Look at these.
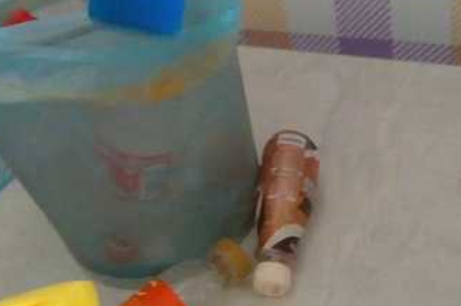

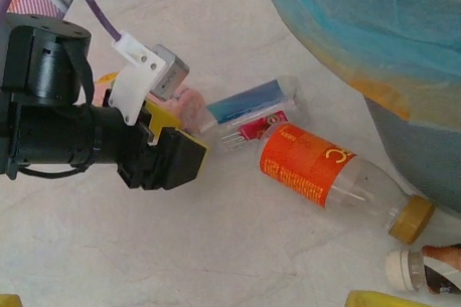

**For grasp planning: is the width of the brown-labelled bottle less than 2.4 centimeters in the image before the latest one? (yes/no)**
No.

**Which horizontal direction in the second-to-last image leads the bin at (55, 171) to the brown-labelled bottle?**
right

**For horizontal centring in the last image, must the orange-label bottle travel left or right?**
left

